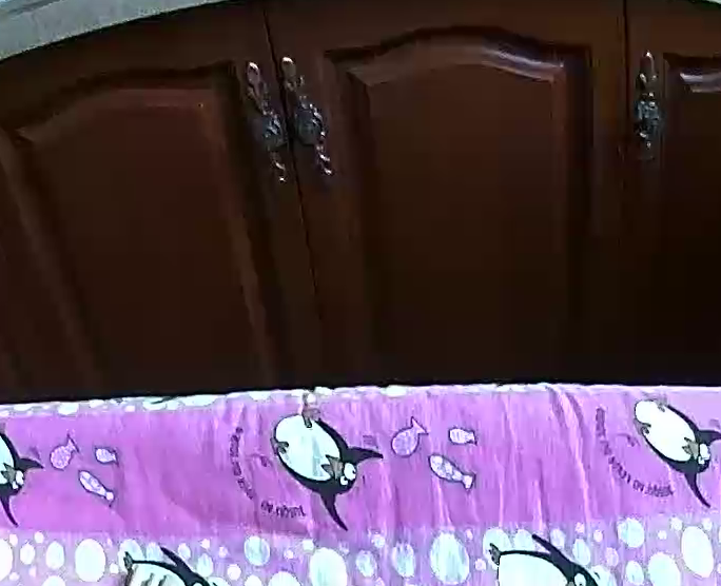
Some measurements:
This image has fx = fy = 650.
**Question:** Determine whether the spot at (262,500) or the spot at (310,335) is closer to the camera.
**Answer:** The spot at (262,500).

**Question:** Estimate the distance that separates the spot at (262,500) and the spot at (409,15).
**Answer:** ~54 centimeters.

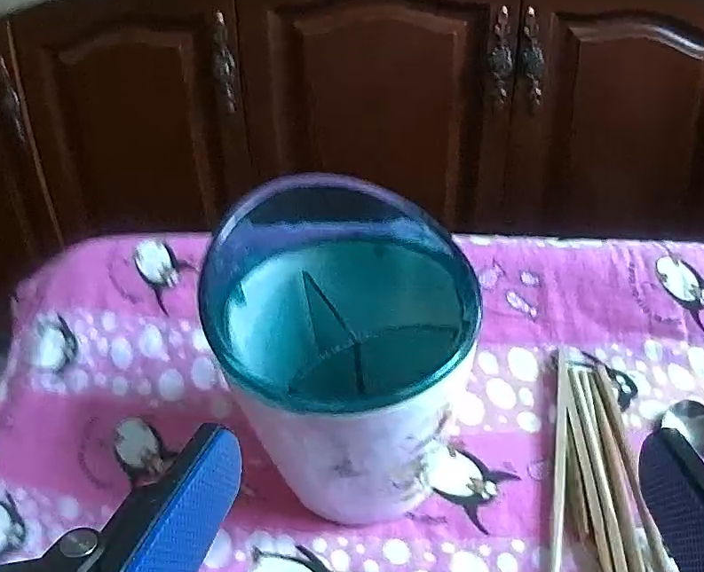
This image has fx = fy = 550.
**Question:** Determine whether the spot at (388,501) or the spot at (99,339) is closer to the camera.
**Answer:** The spot at (388,501).

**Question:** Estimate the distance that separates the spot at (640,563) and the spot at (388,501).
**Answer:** ~13 centimeters.

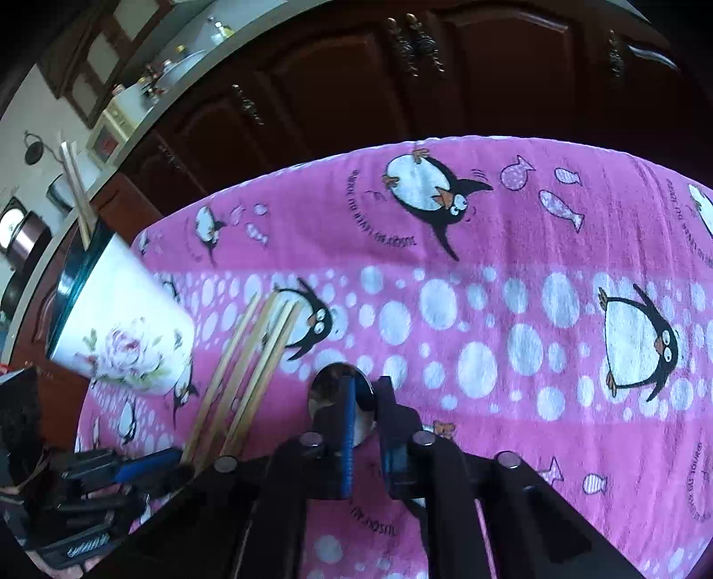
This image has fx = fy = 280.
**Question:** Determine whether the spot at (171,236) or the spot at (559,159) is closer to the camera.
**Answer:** The spot at (559,159).

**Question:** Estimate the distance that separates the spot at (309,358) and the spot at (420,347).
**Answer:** ~6 centimeters.

